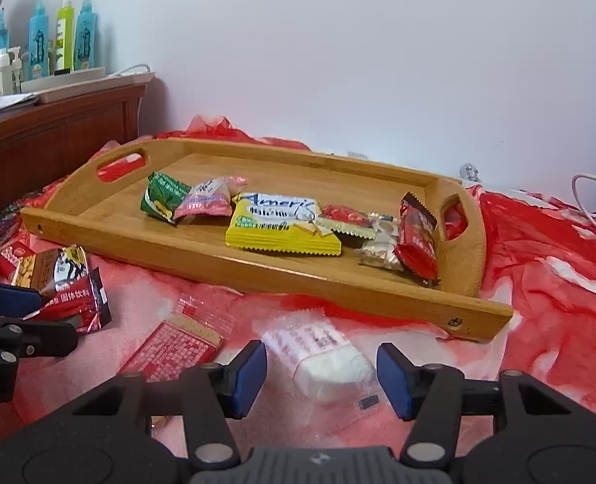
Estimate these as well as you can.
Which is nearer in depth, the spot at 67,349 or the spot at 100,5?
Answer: the spot at 67,349
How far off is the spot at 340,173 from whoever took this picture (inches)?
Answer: about 16.5 inches
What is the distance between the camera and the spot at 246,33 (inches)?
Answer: about 24.0 inches
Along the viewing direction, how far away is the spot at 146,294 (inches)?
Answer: about 8.4 inches
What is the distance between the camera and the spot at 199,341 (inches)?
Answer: about 7.1 inches
